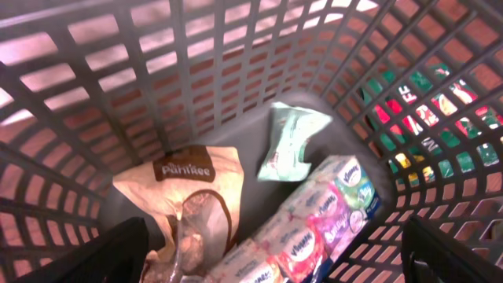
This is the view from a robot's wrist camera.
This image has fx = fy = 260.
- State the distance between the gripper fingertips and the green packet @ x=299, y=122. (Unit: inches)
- About 10.9 inches from the green packet @ x=299, y=122.
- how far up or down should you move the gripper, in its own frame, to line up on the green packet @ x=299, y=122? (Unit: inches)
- It's 2.4 inches down in the gripper's frame.
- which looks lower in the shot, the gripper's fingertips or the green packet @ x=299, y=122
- In the shot, the gripper's fingertips appear lower than the green packet @ x=299, y=122.
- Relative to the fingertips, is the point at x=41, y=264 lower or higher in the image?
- In the image, the point at x=41, y=264 appears lower than the fingertips.
